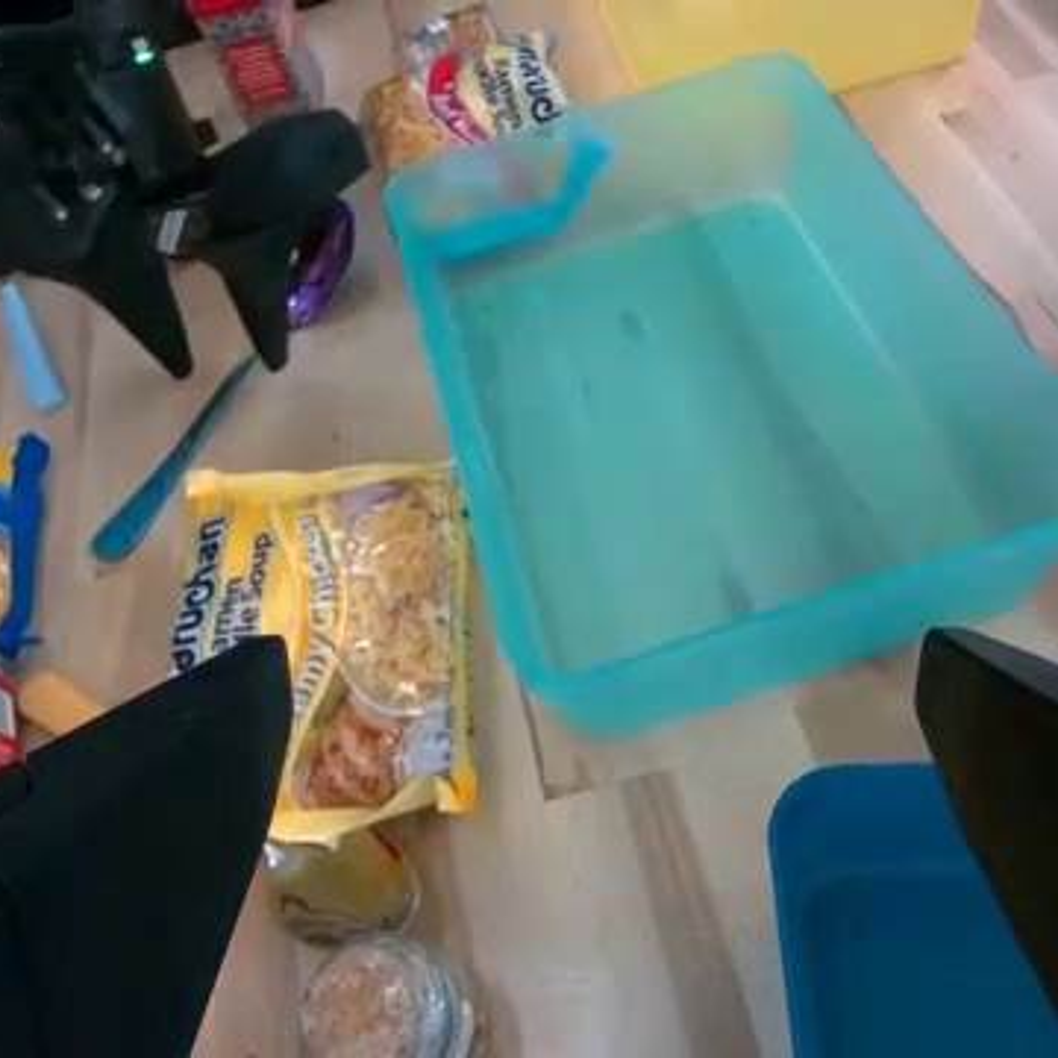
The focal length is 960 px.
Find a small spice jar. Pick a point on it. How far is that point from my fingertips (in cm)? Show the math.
Where the fingertips would meet: pixel (631, 685), depth ≈ 10.9 cm
Small spice jar: pixel (389, 1009), depth ≈ 24.2 cm
Forward = object depth - fingertip depth = 24.2 - 10.9 = 13.3 cm
Right of the fingertips ≈ -4.8 cm
Down from the fingertips ≈ 10.5 cm
Straight-line distance = √(forward² + right² + down²) = √(13.3² + (-4.8)² + 10.5²) = 17.6 cm
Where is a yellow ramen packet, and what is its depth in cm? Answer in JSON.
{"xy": [324, 571], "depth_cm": 33.1}
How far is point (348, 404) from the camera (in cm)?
42.9
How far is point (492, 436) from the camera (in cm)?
40.3
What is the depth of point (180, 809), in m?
0.079
